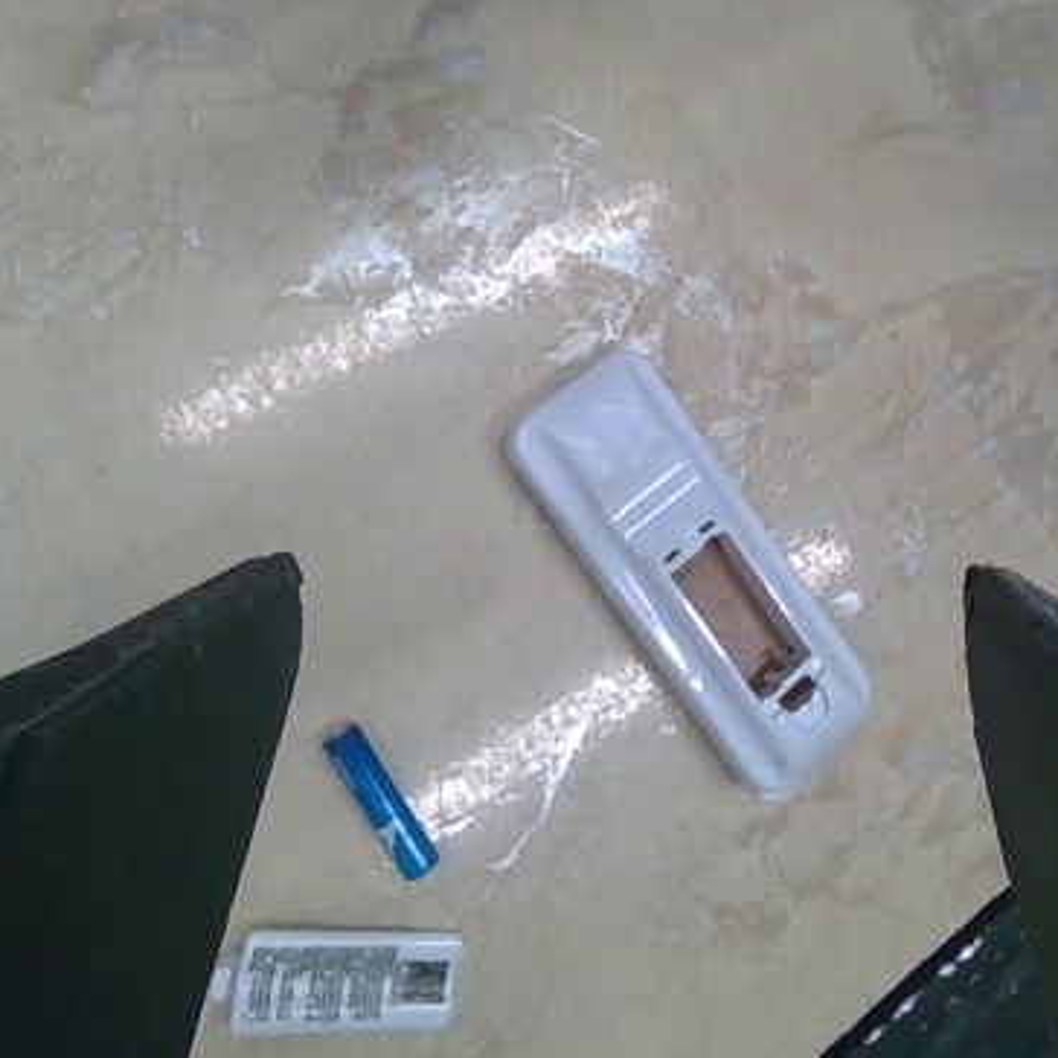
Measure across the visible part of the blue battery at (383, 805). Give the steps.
Real size ≈ 4.4 cm
Opposite edges: (337, 730), (425, 874)
Apparent size = sqrt((425 - 337)^2 + (874 - 730)^2) = 169 px
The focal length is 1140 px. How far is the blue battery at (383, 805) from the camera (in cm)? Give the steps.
Depth = focal length * real size / apparent size = 1140 * 4.4 / 169 = 29.7 cm
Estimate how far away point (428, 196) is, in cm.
32.6
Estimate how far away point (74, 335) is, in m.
0.286
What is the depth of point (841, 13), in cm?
38.8
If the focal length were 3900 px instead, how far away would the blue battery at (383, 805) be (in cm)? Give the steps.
Depth = focal length * real size / apparent size = 3900 * 4.4 / 169 = 101.5 cm
